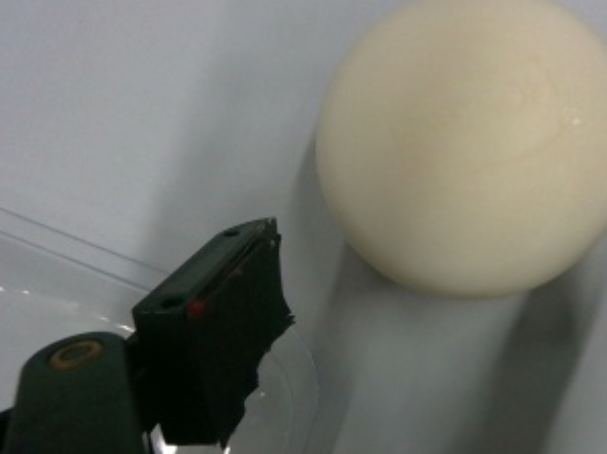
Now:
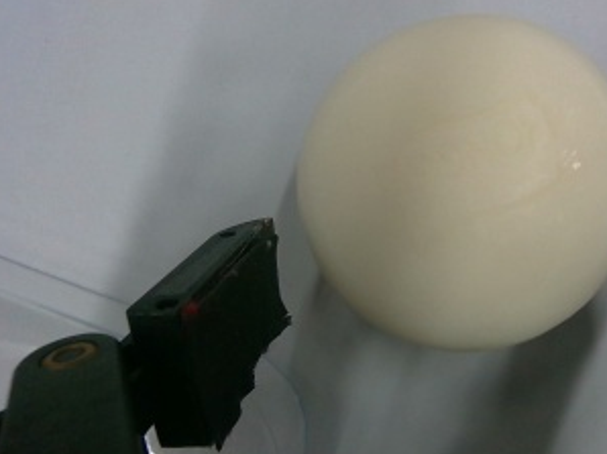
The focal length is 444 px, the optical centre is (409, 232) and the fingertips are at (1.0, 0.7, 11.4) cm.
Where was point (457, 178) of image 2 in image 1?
[465, 133]
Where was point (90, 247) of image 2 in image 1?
[119, 215]
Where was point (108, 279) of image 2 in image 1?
[138, 244]
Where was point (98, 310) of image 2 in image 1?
[129, 272]
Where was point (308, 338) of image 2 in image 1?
[323, 301]
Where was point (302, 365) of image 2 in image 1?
[316, 328]
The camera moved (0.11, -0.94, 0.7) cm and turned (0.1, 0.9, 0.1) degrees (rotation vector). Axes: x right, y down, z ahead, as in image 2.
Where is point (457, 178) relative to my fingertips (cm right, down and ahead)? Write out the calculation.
Same point in image 1: (465, 133)
Lens distortion: small
With the camera's turn undone = (465, 133) rotated by (-0.1, -0.9, -0.1) degrees = (458, 134)
Shift in y = 134 - 178 = -44 px
Pixels from centre = 134 - 232 = -98 px
Depth = (focal length × move down - pixels from centre × move ahead) / shift = (444 × (-0.94) - (-98) × 0.7) / (-44) = (-417.36 - (-68.6)) / (-44) = -348.76 / (-44) = 7.9 cm
Right of the camera = (x - centre x) × depth / focal length = (457 - 409) × 7.9 / 444 = 0.9 cm
Down from the camera = (y - centre y) × depth / focal length = (178 - 232) × 7.9 / 444 = -1.0 cm
Offset = (right, down, depth) - fingertips = (0.9, -1.0, 7.9) - (1.0, 0.7, 11.4) = (-0.1, -1.7, -3.5) cm
If I closed now, would that point be between the fingertips? no
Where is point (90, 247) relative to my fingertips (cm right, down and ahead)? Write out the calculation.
Same point in image 1: (119, 215)
Lens distortion: small
With the camera's turn undone = (119, 215) rotated by (-0.1, -0.9, -0.1) degrees = (109, 216)
Shift in y = 216 - 247 = -31 px
Pixels from centre = 216 - 232 = -16 px
Depth = (focal length × move down - pixels from centre × move ahead) / shift = (444 × (-0.94) - (-16) × 0.7) / (-31) = (-417.36 - (-11.2)) / (-31) = -406.16 / (-31) = 13.1 cm
Right of the camera = (x - centre x) × depth / focal length = (90 - 409) × 13.1 / 444 = -9.4 cm
Down from the camera = (y - centre y) × depth / focal length = (247 - 232) × 13.1 / 444 = 0.4 cm
Offset = (right, down, depth) - fingertips = (-9.4, 0.4, 13.1) - (1.0, 0.7, 11.4) = (-10.4, -0.3, 1.7) cm
If I closed now, would that point be between the fingertips? no
